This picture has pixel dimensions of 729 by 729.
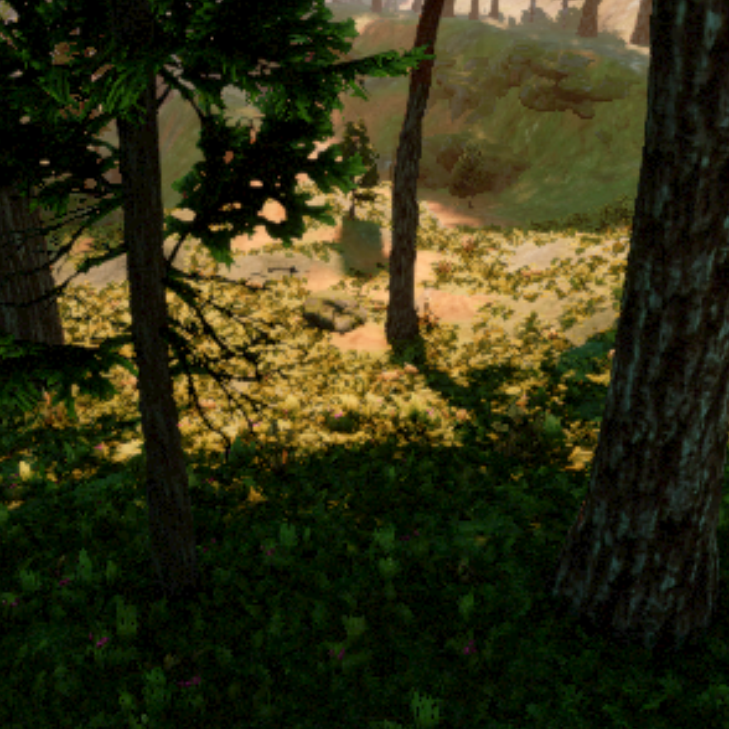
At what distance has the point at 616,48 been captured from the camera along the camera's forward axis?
46.3 metres

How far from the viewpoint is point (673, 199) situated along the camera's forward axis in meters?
5.48

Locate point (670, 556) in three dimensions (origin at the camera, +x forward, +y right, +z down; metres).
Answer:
(6.71, 2.39, 1.45)

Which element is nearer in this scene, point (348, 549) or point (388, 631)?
point (388, 631)

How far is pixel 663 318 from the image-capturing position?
231 inches

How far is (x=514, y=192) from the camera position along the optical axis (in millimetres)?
43157

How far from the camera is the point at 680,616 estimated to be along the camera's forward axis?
6926 mm

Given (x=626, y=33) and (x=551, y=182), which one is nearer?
(x=551, y=182)

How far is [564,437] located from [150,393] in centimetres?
660

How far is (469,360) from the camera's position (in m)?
18.2

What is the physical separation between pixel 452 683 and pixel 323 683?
111 centimetres

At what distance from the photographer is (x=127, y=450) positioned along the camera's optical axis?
553 inches

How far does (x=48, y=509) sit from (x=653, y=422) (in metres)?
8.77

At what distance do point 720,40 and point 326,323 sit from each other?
52.7ft

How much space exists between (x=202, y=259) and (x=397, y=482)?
18.7 meters

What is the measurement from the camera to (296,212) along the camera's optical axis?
7549 millimetres

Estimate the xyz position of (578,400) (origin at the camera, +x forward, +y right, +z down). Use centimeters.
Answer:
(1381, 355, 49)

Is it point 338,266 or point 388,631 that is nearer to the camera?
point 388,631

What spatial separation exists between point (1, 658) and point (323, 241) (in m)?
20.0

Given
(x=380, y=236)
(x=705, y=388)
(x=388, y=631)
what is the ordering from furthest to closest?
(x=380, y=236) > (x=388, y=631) > (x=705, y=388)

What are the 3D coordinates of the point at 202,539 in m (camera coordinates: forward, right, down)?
(9.68, -1.96, 2.00)

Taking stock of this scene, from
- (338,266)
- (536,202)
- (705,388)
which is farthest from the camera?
(536,202)

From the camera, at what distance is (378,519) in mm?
9256
